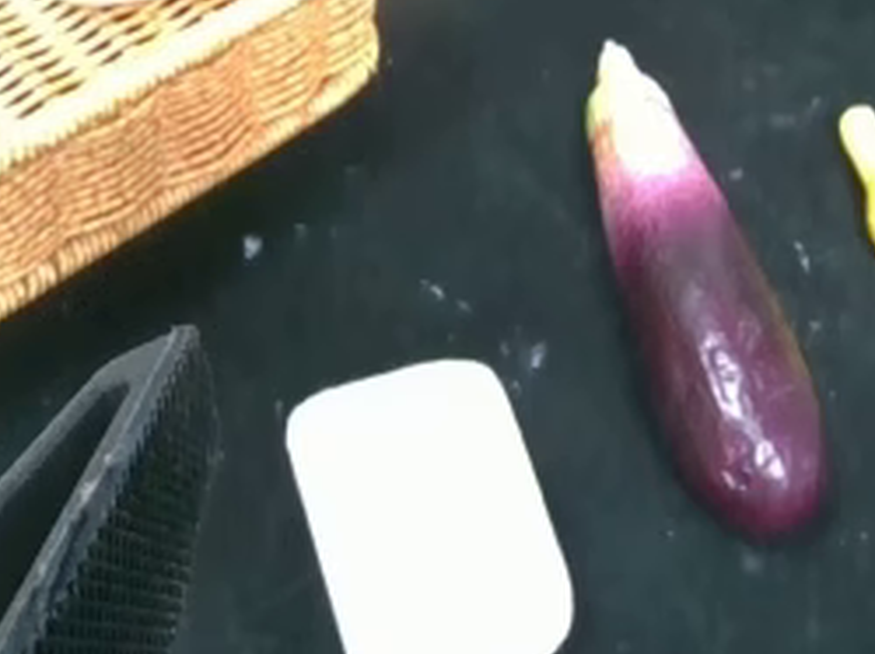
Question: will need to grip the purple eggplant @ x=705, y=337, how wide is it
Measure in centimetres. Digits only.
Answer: 4.2

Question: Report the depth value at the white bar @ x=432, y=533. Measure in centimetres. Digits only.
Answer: 29.2

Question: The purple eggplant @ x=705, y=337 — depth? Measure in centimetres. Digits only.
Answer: 31.7

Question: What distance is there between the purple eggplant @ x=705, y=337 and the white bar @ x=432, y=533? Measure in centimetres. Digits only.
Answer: 9.3

